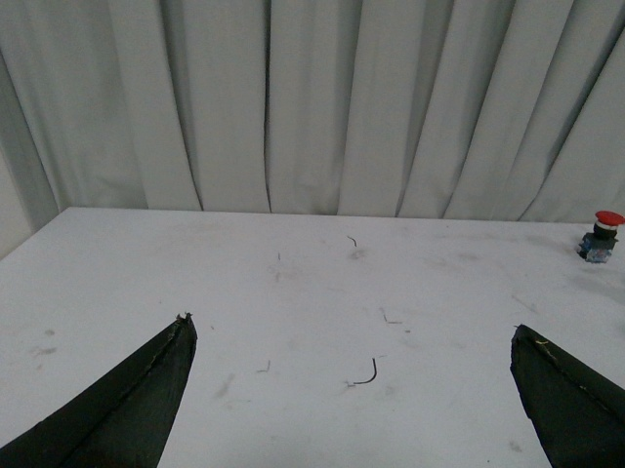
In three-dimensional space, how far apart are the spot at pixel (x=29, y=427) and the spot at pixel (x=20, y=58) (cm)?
50.0
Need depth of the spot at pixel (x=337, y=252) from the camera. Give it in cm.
61.2
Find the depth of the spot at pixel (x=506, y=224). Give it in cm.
71.0
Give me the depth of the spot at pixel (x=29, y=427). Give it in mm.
347
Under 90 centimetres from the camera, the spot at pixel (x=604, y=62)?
Yes
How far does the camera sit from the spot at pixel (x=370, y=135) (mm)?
604
